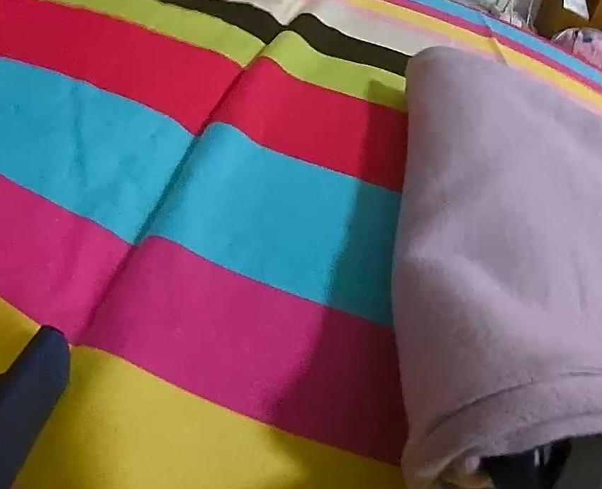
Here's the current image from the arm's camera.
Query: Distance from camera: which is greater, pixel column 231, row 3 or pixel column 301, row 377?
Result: pixel column 231, row 3
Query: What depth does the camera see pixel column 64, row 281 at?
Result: approx. 0.125m
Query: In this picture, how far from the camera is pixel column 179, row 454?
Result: approx. 0.097m
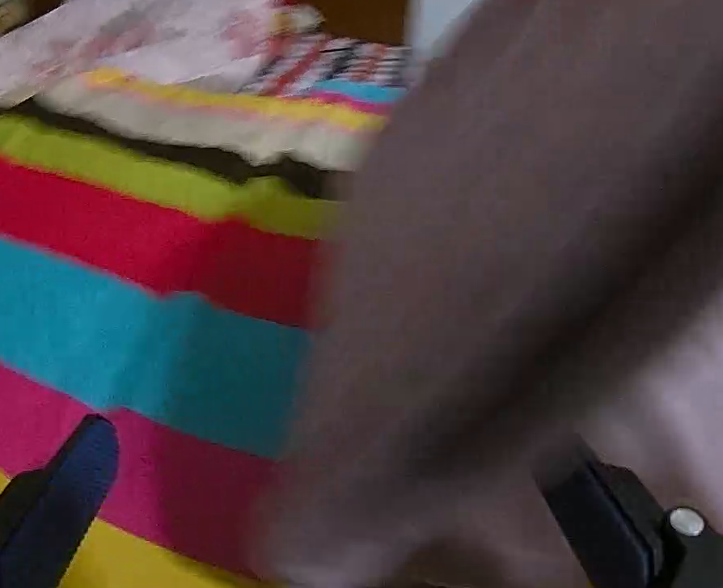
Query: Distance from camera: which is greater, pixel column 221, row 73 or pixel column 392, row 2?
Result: pixel column 392, row 2
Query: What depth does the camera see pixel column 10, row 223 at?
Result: approx. 0.228m
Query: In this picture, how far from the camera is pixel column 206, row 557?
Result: approx. 0.129m
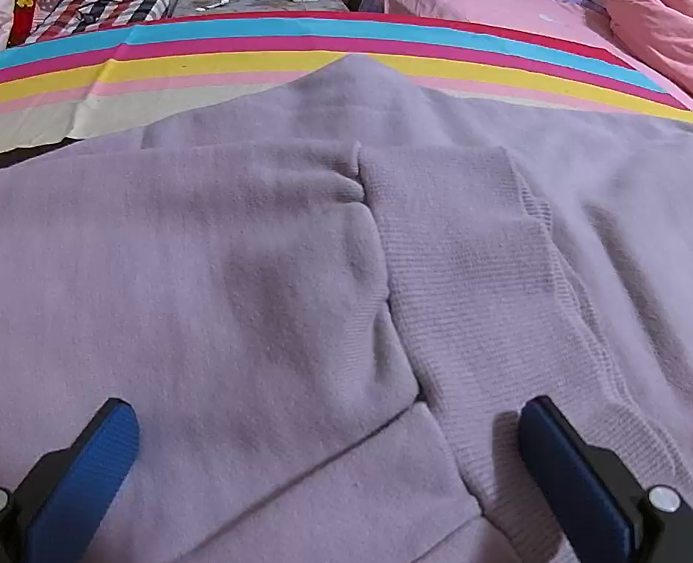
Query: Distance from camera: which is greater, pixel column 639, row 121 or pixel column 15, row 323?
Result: pixel column 639, row 121
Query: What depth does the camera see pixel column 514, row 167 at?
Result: approx. 0.161m
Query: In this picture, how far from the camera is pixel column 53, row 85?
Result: approx. 0.267m
